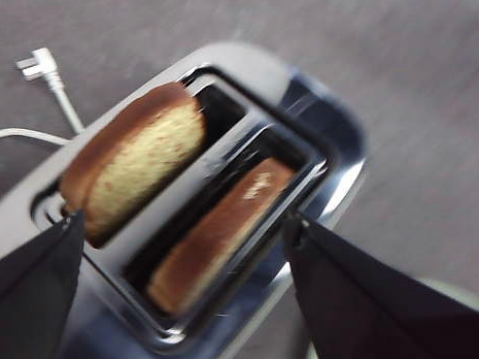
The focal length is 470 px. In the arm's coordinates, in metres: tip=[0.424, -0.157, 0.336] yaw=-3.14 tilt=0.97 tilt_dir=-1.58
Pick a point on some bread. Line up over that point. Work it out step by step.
Bread: at (196, 259)
Where the gripper would land: (184, 330)
Gap right in the picture ≈ 0.007 m
Gap up in the picture ≈ 0.034 m
Picture right, in the arm's axes = (cos(yaw), sin(yaw)) = (cos(-3.14), sin(-3.14)) = (-1.000, -0.002)
Picture up, in the arm's axes = (-sin(yaw), cos(yaw)) = (0.002, -1.000)
Move = gap right · picture right + gap up · picture up = 0.007 · (-1.000, -0.002) + 0.034 · (0.002, -1.000) = (-0.007, -0.034) m
Goal = tip + move = (0.424, -0.157) + (-0.007, -0.034) = (0.417, -0.191) m
Distance to move = √((-0.007)² + (-0.034)²) = 0.035 m
Lined up before the move (within 0.02 m)? 0.035 ≥ 0.02, so no
